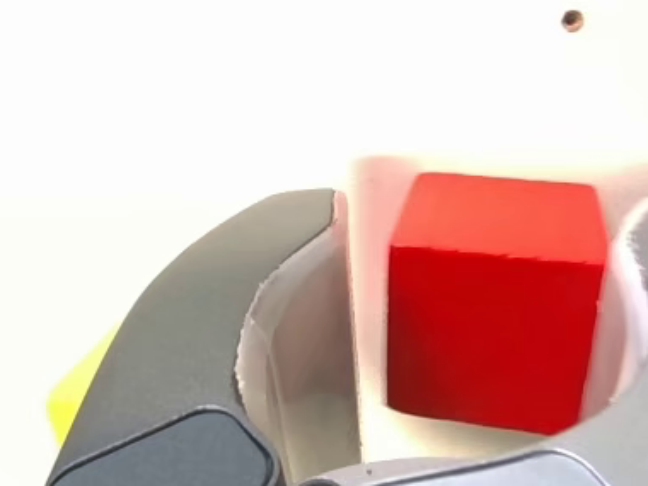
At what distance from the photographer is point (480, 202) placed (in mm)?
138

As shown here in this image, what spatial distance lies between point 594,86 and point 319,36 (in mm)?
60

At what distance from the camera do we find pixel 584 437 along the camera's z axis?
6.1 cm

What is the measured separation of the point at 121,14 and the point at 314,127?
53 mm

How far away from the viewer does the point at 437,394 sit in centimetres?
13.1

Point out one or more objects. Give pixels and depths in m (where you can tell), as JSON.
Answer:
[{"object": "yellow cube", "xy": [82, 386]}, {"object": "red cube", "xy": [498, 299], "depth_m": 0.119}]

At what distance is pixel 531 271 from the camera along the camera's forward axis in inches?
4.54

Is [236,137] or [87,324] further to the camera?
[87,324]

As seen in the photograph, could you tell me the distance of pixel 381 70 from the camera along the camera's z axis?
0.15m

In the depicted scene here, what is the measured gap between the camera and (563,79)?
0.14m

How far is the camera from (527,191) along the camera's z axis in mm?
142

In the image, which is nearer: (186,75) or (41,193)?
(186,75)

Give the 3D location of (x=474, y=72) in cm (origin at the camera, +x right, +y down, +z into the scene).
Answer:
(3.2, -3.7, 14.3)

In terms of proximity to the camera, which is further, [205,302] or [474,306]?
[474,306]

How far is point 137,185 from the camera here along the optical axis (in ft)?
0.58

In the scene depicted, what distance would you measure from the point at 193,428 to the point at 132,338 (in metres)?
0.02

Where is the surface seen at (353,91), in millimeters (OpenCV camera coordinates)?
(7, -34, 152)
